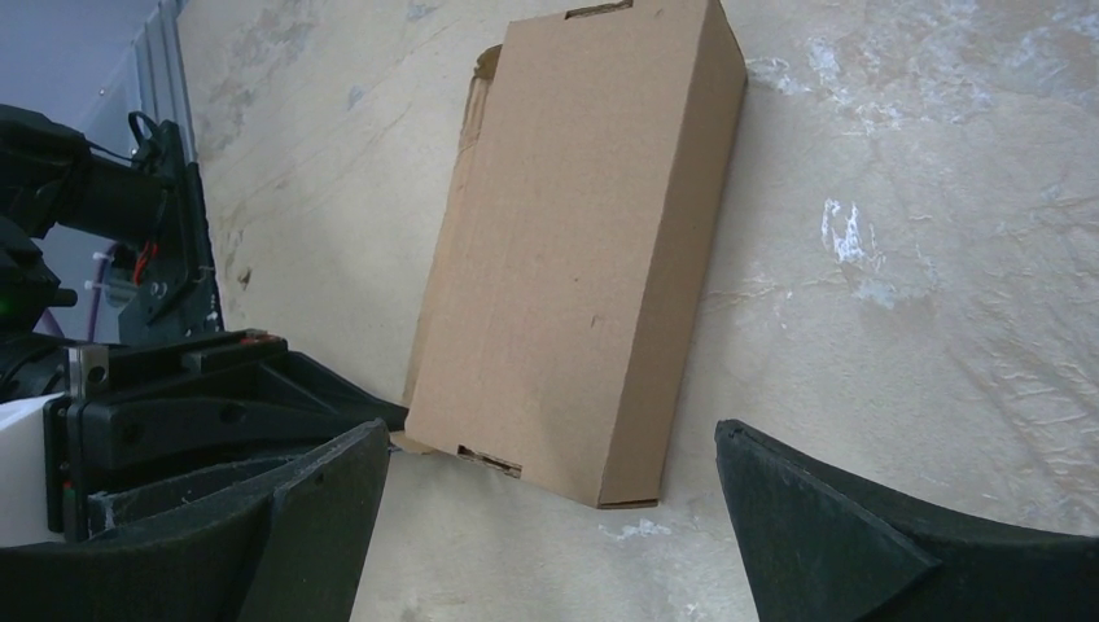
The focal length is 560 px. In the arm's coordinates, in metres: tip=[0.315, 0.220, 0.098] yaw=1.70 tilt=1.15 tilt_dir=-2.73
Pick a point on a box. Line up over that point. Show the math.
Box: pixel (566, 277)
Spot straight below the gripper: (626, 466)
Offset right in the picture ≈ -0.012 m
Offset up in the picture ≈ 0.064 m
Picture right, in the arm's axes = (cos(yaw), sin(yaw)) = (cos(1.70), sin(1.70)) = (-0.129, 0.992)
Picture up, in the arm's axes = (-sin(yaw), cos(yaw)) = (-0.992, -0.129)
Move = offset right · picture right + offset up · picture up = -0.012 · (-0.129, 0.992) + 0.064 · (-0.992, -0.129) = (-0.062, -0.020) m
Target = tip + move = (0.315, 0.220) + (-0.062, -0.020) = (0.253, 0.200) m
Distance to move = √((-0.062)² + (-0.020)²) = 0.065 m
Lined up before the move (within 0.02 m)? 0.065 ≥ 0.02, so no
